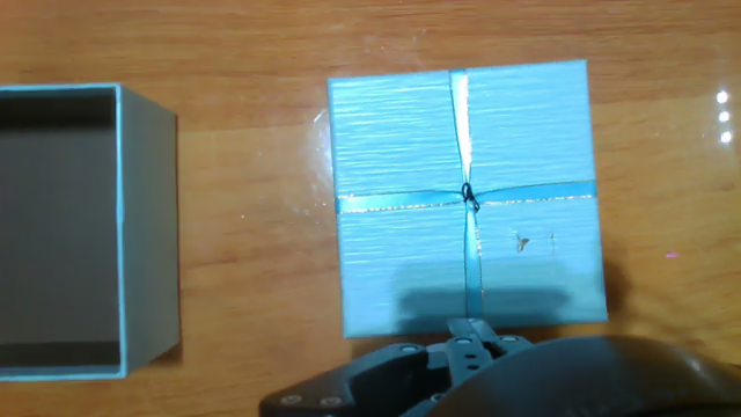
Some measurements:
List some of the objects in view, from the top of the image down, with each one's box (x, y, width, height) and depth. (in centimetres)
light blue gift box: [329, 61, 278, 276]; 27.9 cm
light blue gift box: [0, 83, 179, 298]; 30.7 cm

